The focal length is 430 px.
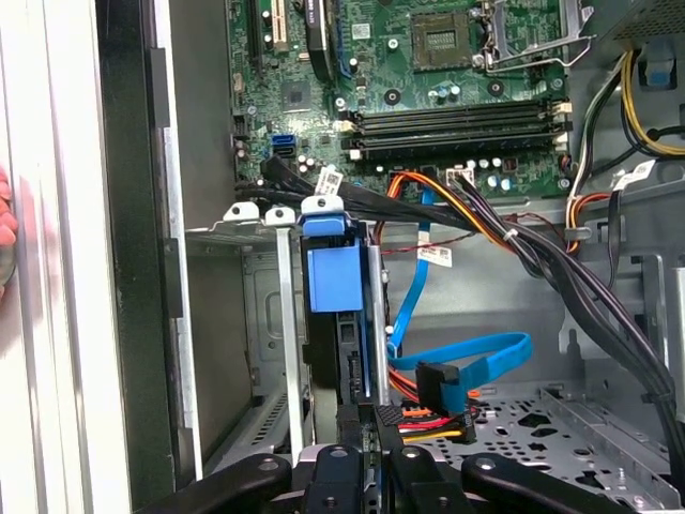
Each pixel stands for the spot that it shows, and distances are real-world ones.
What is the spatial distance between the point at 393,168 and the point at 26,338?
33.4 centimetres

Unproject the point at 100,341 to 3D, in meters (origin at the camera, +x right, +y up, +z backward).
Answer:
(-0.199, -0.066, -0.349)

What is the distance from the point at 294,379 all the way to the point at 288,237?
60mm

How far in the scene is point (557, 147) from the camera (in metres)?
0.305

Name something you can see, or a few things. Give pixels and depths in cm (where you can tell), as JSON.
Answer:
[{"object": "disk", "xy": [326, 273], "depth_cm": 17.6}, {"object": "blue data cable", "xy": [495, 362]}, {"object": "drive cage", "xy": [241, 227], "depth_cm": 19.4}]

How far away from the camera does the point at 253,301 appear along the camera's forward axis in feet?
1.096

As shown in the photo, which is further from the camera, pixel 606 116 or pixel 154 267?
pixel 606 116

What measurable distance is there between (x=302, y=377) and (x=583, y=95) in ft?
0.962

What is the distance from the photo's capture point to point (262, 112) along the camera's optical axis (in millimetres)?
319

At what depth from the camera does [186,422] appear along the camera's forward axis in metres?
0.170

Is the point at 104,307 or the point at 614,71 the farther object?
the point at 104,307

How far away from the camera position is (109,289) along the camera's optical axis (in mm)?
348

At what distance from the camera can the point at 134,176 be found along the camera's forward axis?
0.538ft

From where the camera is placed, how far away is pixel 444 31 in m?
0.310

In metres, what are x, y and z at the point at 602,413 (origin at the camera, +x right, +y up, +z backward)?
(0.173, -0.100, -0.277)

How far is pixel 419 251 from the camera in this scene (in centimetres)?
26.3

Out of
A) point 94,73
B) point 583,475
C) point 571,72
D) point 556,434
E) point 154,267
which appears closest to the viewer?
point 154,267

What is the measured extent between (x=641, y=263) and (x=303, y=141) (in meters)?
0.236
